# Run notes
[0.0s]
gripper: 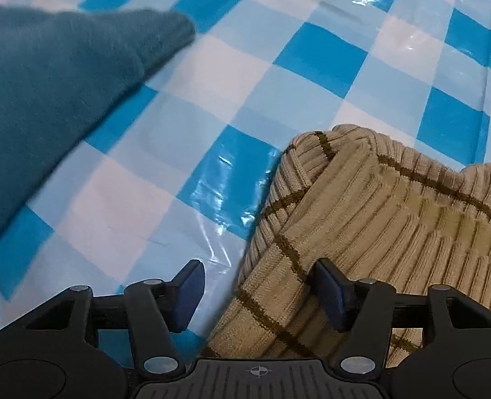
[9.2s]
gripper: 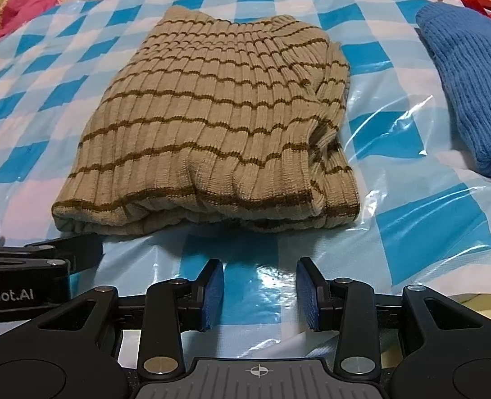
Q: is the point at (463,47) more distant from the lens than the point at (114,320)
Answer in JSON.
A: {"estimate": true}
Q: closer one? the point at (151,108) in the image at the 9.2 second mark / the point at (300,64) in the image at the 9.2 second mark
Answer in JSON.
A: {"estimate": "point at (151,108) in the image at the 9.2 second mark"}
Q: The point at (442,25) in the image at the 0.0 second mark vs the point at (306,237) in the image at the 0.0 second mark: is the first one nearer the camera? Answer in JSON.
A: {"estimate": false}
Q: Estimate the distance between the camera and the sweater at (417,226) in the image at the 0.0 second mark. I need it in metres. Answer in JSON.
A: {"estimate_m": 0.168}
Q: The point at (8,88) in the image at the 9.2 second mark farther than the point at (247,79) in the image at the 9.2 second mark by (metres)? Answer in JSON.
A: {"estimate_m": 0.163}
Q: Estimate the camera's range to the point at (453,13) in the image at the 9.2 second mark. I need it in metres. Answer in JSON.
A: {"estimate_m": 0.268}
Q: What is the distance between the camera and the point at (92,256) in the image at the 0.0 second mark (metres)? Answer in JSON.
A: {"estimate_m": 0.176}
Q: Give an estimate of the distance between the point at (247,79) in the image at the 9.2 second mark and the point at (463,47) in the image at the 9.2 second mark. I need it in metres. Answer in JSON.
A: {"estimate_m": 0.199}
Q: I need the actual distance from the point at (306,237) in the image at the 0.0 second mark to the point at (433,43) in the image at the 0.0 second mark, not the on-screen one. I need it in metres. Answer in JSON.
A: {"estimate_m": 0.214}
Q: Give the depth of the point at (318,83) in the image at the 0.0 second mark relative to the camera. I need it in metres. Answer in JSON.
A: {"estimate_m": 0.216}
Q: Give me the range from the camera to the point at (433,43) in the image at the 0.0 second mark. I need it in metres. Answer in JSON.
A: {"estimate_m": 0.231}
